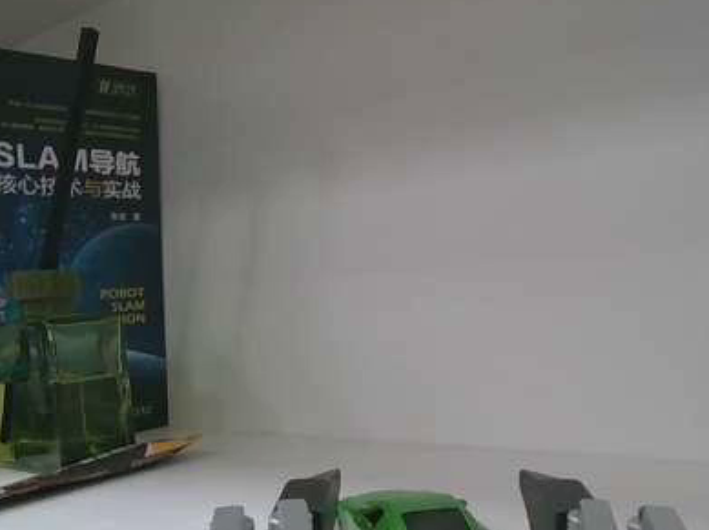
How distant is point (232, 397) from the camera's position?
0.495 metres

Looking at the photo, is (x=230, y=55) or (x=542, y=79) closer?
(x=542, y=79)

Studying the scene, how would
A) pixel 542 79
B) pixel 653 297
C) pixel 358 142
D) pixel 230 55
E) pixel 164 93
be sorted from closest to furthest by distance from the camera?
pixel 653 297
pixel 542 79
pixel 358 142
pixel 230 55
pixel 164 93

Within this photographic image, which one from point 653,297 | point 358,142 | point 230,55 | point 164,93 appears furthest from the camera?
point 164,93

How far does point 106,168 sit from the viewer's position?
1.654 ft

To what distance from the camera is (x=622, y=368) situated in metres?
0.328

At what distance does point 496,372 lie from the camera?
0.369 meters

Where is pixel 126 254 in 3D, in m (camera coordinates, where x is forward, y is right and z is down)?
(0.515, -0.160, -0.007)

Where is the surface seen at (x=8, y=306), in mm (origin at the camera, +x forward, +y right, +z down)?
(457, -216, 27)

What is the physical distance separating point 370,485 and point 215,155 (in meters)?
0.264

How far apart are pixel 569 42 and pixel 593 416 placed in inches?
7.06

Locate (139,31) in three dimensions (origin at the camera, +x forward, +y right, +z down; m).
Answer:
(0.542, -0.155, -0.168)

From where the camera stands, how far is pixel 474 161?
375mm

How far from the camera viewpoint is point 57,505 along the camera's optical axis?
1.103 ft

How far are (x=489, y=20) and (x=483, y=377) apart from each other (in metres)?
0.183

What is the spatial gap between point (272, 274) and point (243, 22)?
0.162 metres

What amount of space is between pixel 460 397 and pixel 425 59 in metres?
0.184

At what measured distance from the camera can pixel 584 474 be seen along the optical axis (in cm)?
30.8

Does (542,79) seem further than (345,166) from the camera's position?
No

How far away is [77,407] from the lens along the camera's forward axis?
39.8 cm

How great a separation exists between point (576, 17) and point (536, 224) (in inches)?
3.87

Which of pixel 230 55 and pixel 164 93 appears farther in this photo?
pixel 164 93

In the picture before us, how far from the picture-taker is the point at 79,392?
1.309 ft
